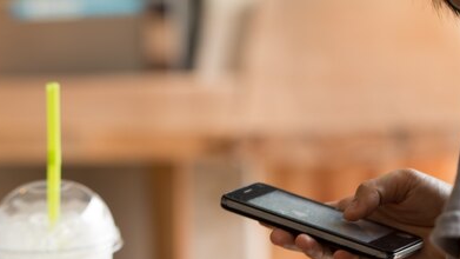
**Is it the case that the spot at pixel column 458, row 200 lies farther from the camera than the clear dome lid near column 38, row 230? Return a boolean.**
False

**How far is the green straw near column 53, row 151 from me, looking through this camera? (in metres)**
1.129 m

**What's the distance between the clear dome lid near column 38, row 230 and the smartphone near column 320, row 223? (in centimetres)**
20.9 cm

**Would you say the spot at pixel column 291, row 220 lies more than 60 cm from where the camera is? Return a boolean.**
True

